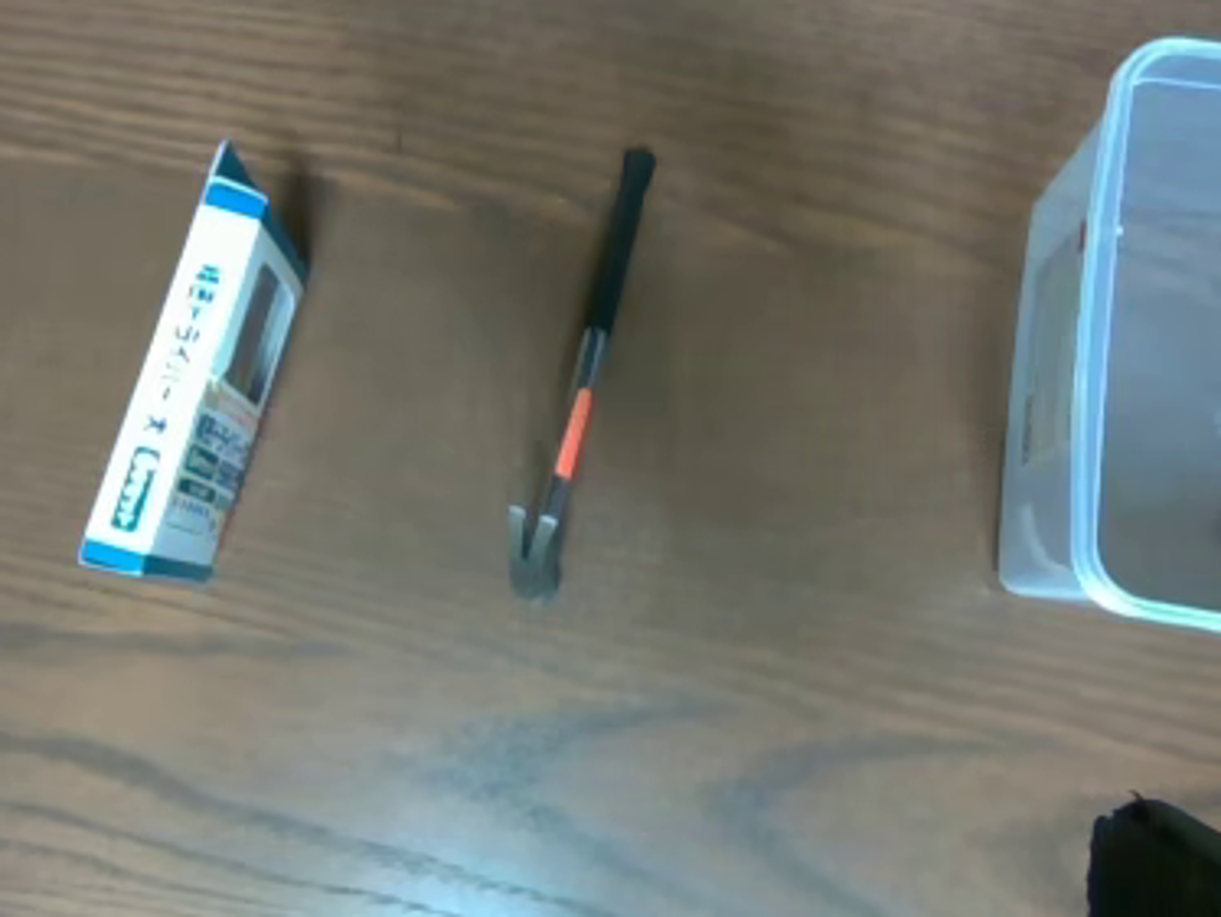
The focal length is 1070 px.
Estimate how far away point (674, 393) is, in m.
0.420
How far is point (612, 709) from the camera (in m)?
0.400
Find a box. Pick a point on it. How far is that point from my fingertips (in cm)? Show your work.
Where the fingertips would meet: at (555, 857), depth ≈ 9.5 cm
Box: at (207, 380), depth ≈ 34.7 cm
Forward = object depth - fingertip depth = 34.7 - 9.5 = 25.2 cm
Right of the fingertips ≈ -11.7 cm
Down from the fingertips ≈ -6.7 cm
Distance = √(forward² + right² + down²) = √(25.2² + (-11.7)² + (-6.7)²) = 28.6 cm
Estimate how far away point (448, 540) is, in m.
0.412
